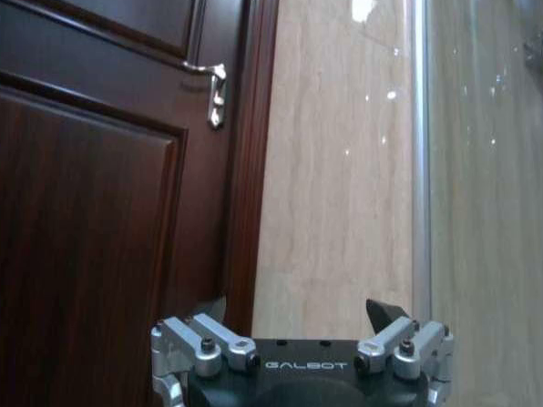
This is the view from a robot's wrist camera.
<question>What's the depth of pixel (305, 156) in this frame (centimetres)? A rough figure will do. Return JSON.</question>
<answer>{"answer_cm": 80}</answer>
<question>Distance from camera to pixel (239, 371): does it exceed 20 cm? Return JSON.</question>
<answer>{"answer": false}</answer>
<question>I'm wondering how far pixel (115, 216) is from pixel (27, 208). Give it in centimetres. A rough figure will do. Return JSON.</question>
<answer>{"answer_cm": 17}</answer>
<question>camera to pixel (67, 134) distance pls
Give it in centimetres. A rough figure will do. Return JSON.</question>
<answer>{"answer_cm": 71}</answer>
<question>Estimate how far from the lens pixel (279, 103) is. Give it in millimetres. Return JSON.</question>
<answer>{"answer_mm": 798}</answer>
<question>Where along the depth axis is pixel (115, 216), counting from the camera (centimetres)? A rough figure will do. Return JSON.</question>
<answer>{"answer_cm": 72}</answer>
